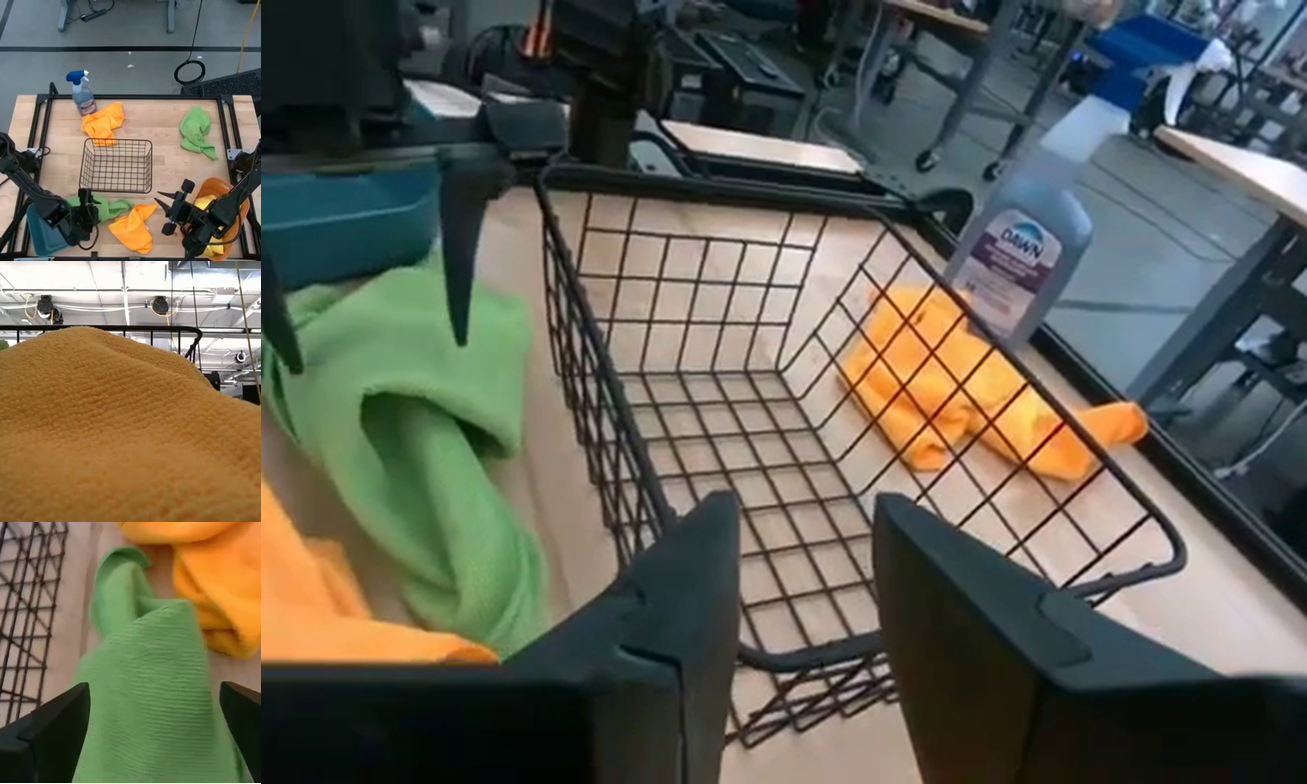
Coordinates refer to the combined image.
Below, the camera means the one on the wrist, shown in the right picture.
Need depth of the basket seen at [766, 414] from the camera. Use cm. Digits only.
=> 45.2
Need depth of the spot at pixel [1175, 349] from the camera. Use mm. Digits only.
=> 2175
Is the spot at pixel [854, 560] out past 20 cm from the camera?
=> yes
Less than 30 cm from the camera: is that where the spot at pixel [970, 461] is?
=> no
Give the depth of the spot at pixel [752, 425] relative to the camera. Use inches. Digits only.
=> 17.3
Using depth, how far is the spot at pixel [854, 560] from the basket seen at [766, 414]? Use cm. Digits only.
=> 11.5
